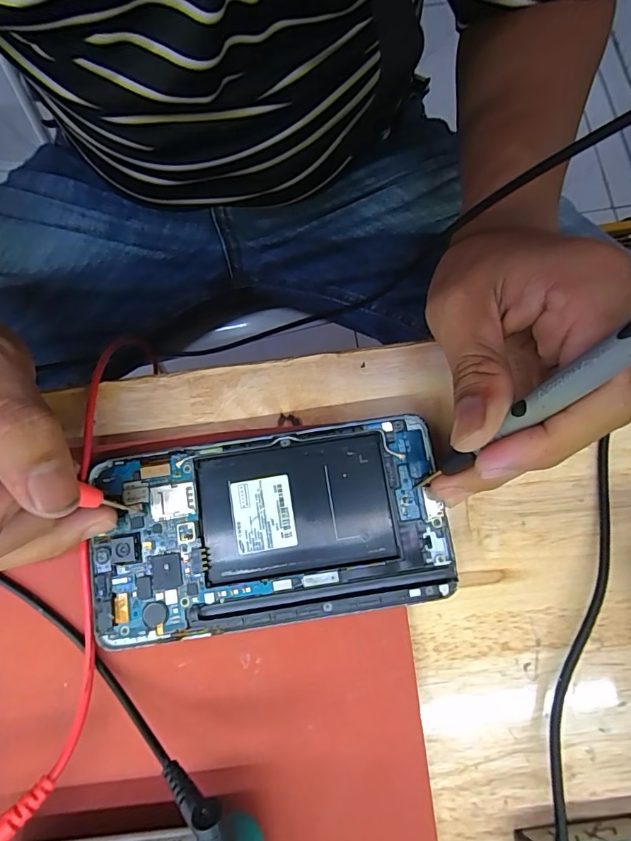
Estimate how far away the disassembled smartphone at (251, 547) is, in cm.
19.8
